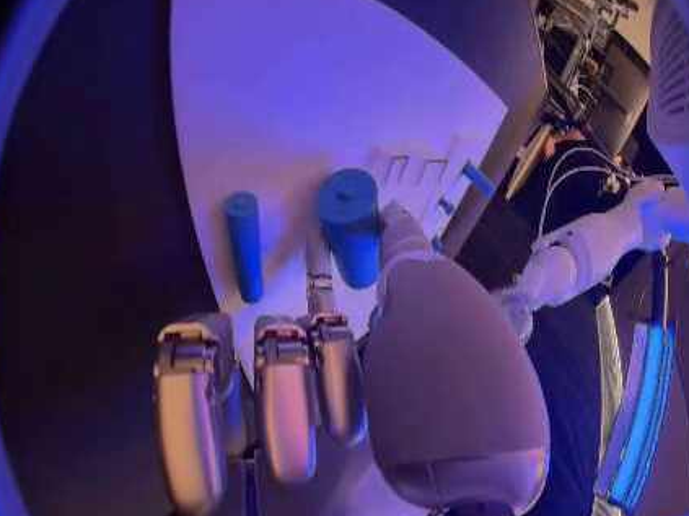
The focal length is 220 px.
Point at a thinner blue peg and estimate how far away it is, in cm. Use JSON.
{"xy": [241, 244], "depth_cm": 8.6}
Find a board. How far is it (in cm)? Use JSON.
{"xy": [307, 67], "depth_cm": 7.1}
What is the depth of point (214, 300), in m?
0.110
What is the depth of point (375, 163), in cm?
13.9
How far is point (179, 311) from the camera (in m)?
0.095
